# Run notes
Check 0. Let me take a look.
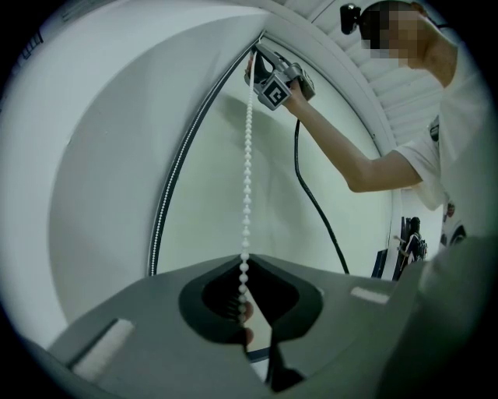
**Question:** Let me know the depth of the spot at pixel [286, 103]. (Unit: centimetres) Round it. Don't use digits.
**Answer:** Twenty-two centimetres.

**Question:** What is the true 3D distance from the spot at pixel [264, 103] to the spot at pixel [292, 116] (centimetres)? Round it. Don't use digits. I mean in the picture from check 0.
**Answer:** Twenty-one centimetres.

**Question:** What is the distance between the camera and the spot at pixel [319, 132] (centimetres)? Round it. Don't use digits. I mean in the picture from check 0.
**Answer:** Twenty-two centimetres.

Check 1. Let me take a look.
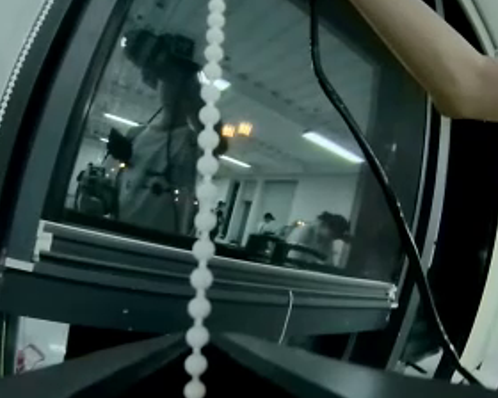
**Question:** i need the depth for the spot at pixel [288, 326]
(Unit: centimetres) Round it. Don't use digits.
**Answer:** Forty-two centimetres.

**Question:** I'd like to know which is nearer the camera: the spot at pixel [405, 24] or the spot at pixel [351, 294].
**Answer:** The spot at pixel [405, 24].

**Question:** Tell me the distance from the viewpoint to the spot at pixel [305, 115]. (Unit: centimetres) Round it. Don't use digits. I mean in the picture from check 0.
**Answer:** Twenty-two centimetres.

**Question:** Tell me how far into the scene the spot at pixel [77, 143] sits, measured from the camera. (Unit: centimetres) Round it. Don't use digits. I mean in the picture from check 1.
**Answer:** Twenty-six centimetres.

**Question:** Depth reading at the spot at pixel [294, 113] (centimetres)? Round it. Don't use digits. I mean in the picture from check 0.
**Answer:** Twenty-three centimetres.

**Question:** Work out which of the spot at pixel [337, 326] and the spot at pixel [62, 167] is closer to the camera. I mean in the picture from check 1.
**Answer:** The spot at pixel [62, 167].

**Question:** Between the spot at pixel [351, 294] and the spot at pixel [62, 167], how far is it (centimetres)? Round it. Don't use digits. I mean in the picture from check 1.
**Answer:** Fifty-three centimetres.

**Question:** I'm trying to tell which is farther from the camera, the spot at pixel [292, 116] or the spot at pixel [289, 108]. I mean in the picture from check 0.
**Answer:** The spot at pixel [292, 116].

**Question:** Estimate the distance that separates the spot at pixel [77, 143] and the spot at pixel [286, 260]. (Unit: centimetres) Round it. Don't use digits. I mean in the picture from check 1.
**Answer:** Thirty-five centimetres.

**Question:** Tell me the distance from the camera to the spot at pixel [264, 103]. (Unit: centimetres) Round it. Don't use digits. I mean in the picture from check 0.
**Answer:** Twenty-three centimetres.

